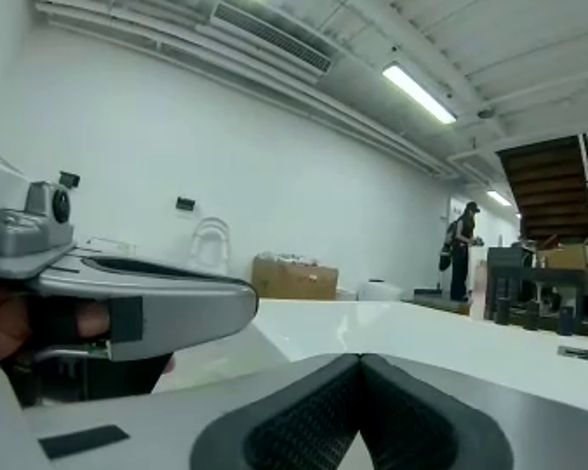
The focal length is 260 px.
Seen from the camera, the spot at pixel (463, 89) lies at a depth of 2.29 meters.
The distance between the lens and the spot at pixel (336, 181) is 3.50 meters.
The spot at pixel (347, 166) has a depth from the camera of 3.59 meters.
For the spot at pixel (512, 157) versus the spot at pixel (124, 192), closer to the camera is the spot at pixel (124, 192).
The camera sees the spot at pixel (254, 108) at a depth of 3.05 meters.
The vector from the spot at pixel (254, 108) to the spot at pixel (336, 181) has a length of 1.40 meters.
